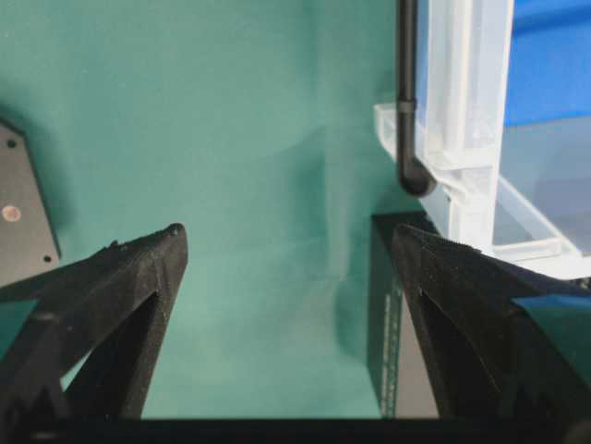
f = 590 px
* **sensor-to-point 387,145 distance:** 36 cm
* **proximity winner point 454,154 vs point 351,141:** point 454,154
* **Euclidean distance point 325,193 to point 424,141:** 17 cm
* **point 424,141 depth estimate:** 24 cm
